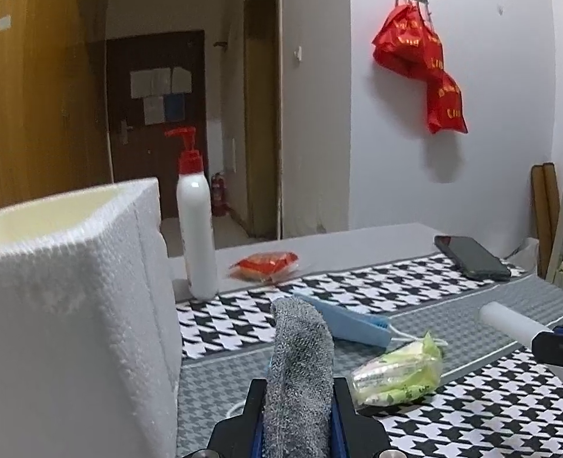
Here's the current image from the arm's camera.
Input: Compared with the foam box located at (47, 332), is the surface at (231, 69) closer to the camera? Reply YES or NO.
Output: NO.
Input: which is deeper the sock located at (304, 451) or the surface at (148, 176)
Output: The surface at (148, 176) is more distant.
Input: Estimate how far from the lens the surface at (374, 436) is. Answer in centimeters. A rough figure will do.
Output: About 8 centimeters from the camera.
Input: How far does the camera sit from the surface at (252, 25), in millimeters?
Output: Depth: 2544 millimeters.
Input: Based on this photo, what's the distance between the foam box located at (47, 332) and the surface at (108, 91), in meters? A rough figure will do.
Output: Best guess: 3.89 meters.
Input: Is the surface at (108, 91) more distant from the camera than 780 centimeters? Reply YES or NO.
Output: NO.
